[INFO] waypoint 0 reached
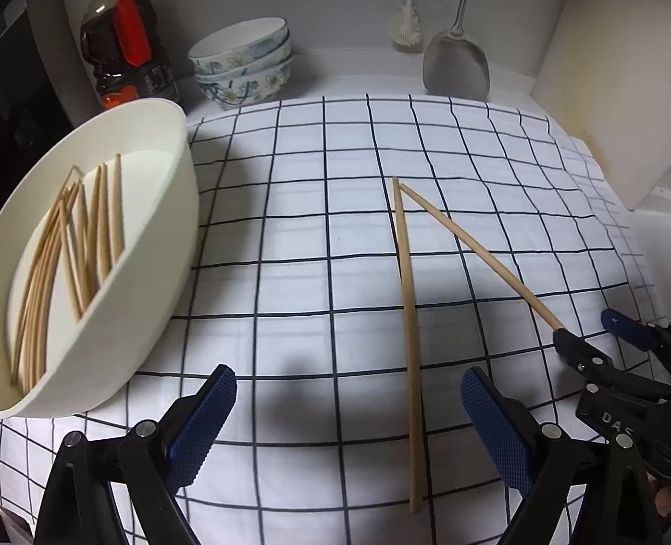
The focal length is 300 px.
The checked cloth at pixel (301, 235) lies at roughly 20.9 cm from the camera.
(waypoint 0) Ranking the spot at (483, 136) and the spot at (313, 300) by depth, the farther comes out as the spot at (483, 136).
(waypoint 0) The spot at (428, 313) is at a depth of 17.7 cm.
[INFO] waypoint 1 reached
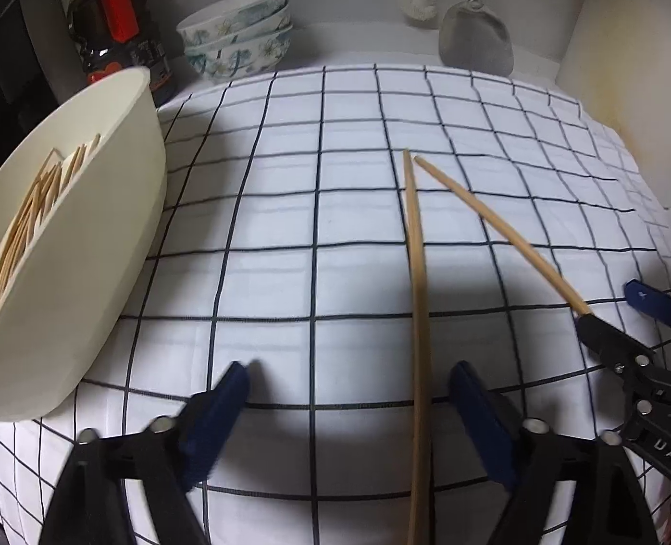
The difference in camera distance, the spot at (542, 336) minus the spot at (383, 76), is -10.5 cm.
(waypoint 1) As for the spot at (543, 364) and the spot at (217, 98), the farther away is the spot at (217, 98).
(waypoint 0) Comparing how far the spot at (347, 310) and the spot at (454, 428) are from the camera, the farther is the spot at (347, 310).
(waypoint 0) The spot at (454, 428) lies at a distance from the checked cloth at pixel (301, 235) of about 16.1 cm.
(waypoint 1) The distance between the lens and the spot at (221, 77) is 23.4 cm.
